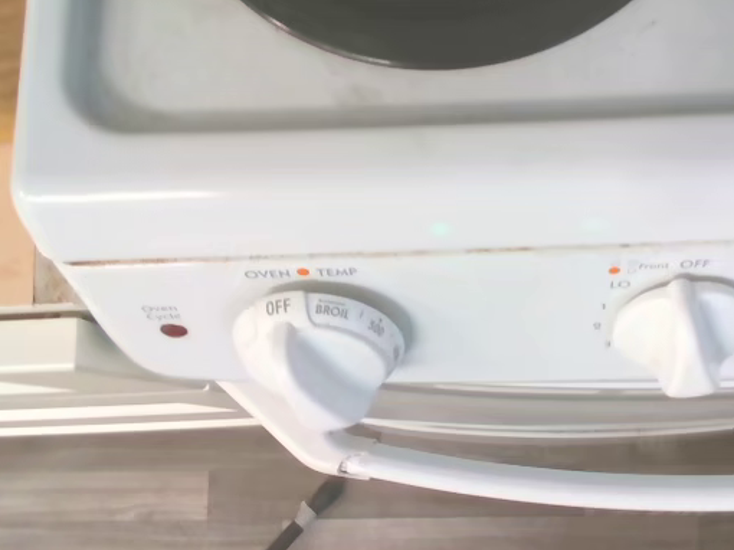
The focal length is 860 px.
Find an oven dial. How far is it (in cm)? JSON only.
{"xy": [315, 354], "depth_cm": 29.8}
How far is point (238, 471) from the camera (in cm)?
117.6
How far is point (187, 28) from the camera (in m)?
0.273
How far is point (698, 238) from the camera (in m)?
0.273
